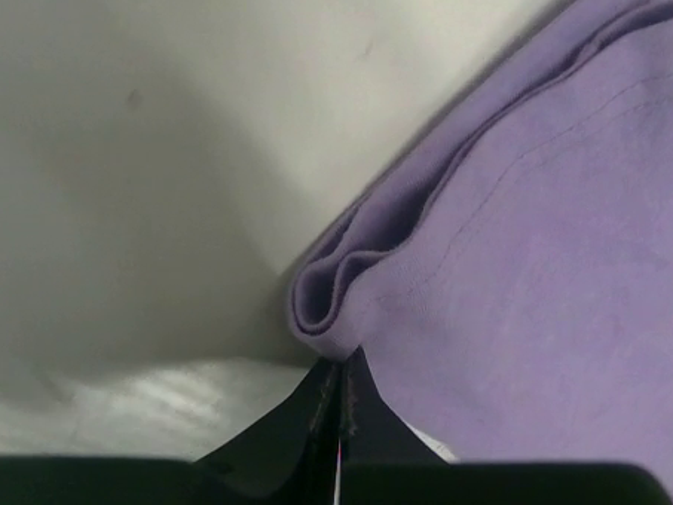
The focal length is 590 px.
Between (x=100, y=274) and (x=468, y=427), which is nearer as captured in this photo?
(x=100, y=274)

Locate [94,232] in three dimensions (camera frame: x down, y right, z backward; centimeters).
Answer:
(-0.3, -4.1, -10.2)

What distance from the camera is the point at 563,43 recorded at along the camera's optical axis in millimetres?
133

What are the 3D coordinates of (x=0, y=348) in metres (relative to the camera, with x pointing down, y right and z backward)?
(0.017, -0.058, -0.103)

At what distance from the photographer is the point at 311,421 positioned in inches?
3.73

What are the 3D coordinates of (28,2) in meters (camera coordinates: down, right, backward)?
(-0.034, -0.041, -0.082)

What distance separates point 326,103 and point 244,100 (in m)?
0.016

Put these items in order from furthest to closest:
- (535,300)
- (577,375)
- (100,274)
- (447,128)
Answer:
(577,375) > (535,300) > (447,128) > (100,274)

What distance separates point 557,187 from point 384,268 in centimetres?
5.6

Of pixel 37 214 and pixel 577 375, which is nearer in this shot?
pixel 37 214

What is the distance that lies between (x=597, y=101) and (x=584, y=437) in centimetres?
16.0

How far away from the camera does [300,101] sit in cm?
10.9

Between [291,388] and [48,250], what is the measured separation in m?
0.068

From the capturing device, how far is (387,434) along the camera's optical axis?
88 mm

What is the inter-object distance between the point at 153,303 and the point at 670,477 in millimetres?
342

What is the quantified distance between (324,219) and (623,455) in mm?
237

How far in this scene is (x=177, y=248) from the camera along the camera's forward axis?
111mm

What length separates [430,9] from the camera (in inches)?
4.44

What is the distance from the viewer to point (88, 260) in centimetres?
10.3

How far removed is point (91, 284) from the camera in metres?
0.106

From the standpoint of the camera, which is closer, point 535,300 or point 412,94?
point 412,94

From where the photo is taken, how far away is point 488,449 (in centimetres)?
20.7

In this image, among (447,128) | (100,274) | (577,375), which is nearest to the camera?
(100,274)
